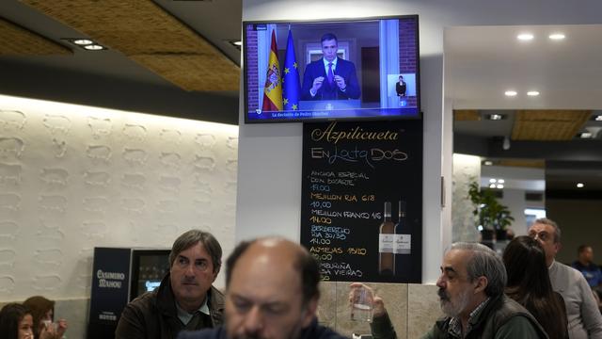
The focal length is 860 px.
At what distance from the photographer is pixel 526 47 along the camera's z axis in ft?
19.3

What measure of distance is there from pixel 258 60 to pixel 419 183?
1225 millimetres

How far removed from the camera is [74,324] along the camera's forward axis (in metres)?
8.85

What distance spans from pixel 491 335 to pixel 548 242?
2.10m

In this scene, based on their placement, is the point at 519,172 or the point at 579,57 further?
the point at 519,172

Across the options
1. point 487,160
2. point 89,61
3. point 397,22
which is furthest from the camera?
point 487,160

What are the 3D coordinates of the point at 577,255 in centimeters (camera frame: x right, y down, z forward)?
(668, 208, 2089)

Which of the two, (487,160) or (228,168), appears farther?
(487,160)

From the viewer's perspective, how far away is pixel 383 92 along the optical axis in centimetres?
508

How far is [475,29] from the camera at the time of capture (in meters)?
5.29

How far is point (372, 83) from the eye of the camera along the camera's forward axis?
510 cm

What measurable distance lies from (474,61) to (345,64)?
165 centimetres

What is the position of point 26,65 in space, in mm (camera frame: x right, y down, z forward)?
(-2737, -1037, 8617)

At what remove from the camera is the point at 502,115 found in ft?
35.0

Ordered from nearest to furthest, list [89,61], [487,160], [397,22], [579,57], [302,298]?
1. [302,298]
2. [397,22]
3. [579,57]
4. [89,61]
5. [487,160]

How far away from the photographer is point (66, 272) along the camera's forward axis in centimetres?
891

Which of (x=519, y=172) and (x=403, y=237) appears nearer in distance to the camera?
(x=403, y=237)

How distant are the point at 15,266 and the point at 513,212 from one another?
8196 millimetres

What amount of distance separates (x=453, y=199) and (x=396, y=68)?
294 inches

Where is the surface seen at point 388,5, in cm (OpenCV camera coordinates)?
(53, -100, 525)

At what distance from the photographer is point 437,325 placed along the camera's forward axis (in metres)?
3.58

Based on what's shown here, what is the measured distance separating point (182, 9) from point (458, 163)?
24.1 feet

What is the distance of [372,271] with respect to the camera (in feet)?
16.8
